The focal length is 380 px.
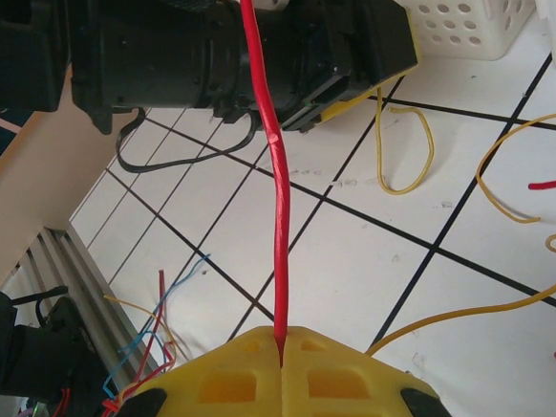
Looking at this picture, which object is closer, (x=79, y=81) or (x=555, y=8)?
(x=79, y=81)

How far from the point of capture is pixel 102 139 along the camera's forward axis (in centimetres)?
63.6

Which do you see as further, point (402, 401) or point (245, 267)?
point (245, 267)

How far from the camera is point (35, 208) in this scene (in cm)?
61.1

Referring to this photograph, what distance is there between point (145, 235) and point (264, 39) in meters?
0.307

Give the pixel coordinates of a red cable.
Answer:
[276, 167]

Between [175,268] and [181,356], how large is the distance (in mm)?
90

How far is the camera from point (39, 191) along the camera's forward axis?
1.988 ft

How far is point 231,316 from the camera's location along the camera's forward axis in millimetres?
307

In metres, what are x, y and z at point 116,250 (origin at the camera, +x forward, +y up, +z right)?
(0.459, -0.051, -0.199)

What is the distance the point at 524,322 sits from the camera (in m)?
0.194

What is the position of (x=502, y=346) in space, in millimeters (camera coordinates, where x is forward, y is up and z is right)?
(195, -72, 116)

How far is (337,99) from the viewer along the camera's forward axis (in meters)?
0.215

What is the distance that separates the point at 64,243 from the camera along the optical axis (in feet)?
1.843

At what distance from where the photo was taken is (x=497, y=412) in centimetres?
18.4

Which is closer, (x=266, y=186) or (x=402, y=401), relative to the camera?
(x=402, y=401)

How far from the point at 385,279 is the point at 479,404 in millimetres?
84

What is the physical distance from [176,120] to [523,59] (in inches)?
16.07
